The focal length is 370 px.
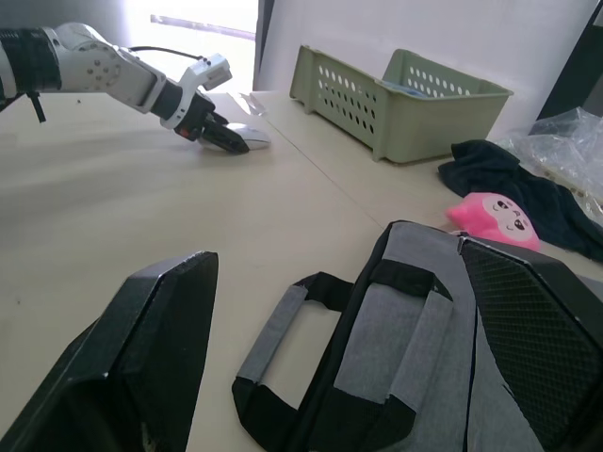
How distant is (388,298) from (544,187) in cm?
36.1

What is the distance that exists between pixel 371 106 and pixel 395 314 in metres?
0.403

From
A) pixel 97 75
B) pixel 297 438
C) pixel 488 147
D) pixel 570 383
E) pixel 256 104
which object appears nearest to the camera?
pixel 570 383

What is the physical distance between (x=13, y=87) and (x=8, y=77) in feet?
0.033

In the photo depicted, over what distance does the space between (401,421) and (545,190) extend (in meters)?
0.434

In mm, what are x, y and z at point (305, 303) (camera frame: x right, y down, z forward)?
(3, 68, 308)

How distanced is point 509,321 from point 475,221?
368 mm

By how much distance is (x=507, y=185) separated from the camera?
522 mm

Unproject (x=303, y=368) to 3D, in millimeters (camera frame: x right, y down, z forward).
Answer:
(1, 103, 259)

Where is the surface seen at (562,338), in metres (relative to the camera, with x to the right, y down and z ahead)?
(0.045, 0.020, 0.062)

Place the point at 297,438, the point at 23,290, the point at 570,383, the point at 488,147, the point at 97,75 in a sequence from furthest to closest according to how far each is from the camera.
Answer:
the point at 488,147 → the point at 97,75 → the point at 23,290 → the point at 297,438 → the point at 570,383

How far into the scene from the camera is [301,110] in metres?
0.722

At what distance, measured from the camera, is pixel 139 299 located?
66mm

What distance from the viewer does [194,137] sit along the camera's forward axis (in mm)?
493

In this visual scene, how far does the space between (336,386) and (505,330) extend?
159mm

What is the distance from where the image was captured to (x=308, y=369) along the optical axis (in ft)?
0.852

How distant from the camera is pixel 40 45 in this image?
34.7 centimetres

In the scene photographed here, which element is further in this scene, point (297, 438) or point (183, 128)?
point (183, 128)

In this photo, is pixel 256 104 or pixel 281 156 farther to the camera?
pixel 256 104

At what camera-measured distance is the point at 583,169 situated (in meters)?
0.535

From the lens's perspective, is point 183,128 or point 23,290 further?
point 183,128

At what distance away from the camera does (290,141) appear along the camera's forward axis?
23.36 inches

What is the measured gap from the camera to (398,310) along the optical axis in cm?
27.2
